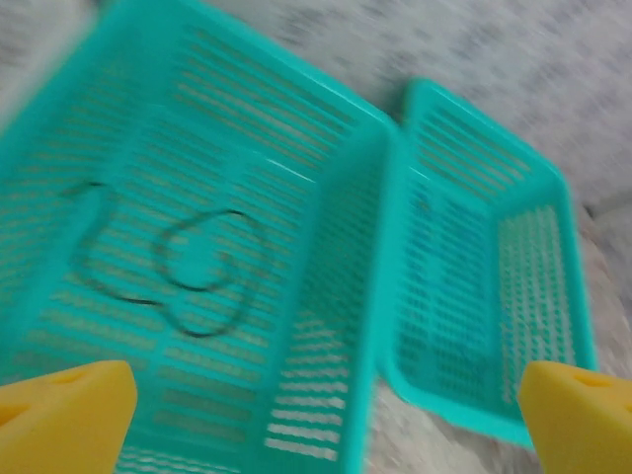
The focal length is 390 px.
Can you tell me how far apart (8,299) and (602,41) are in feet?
1.94

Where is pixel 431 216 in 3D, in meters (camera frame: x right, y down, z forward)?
(0.145, -0.027, 0.510)

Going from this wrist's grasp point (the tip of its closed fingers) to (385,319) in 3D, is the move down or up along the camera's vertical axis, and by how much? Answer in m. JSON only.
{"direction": "down", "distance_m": 0.025}

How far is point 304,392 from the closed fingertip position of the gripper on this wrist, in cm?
22.0

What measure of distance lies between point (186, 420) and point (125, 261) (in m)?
0.13

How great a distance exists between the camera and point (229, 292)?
1.124ft

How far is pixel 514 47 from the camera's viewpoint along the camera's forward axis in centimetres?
41.4

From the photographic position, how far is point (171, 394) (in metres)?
0.29

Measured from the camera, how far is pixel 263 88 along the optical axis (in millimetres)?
360

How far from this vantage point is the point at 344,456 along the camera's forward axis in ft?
0.78

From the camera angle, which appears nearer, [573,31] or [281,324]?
[281,324]

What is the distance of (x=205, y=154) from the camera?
0.38 metres

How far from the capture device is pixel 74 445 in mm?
74

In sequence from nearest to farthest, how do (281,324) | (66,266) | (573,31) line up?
(66,266) → (281,324) → (573,31)

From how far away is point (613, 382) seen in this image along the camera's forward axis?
7.7cm

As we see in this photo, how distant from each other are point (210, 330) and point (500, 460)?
0.35 meters

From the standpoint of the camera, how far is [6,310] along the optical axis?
25.3 centimetres

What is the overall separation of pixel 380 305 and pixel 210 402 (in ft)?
0.50

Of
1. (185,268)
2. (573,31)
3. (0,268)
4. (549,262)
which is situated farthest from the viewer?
(549,262)

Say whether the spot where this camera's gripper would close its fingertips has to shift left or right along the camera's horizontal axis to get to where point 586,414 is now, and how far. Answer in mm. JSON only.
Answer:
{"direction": "right", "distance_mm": 48}

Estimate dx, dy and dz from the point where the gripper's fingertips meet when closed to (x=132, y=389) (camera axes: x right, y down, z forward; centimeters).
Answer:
(-4.8, 0.3, 0.2)

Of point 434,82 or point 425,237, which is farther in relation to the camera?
point 425,237

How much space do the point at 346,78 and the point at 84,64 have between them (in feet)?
0.90

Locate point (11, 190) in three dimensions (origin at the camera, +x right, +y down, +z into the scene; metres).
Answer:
(-0.176, -0.027, 0.218)

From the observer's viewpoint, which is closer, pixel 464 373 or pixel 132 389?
pixel 132 389

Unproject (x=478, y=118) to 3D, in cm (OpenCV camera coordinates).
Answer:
(18.8, -14.1, 45.9)

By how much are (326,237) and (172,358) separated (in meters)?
0.17
